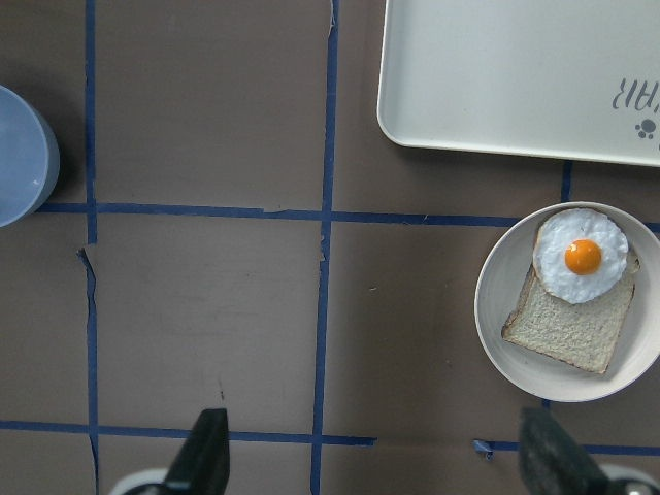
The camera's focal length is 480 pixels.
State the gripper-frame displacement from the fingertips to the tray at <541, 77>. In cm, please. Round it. 19cm to the right, 19cm up, 34cm forward
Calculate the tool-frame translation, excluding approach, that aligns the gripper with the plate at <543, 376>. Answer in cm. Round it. 20cm to the right, 11cm down
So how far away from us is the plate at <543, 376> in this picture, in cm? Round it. 49cm
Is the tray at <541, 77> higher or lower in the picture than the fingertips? higher
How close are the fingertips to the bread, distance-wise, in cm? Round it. 39cm
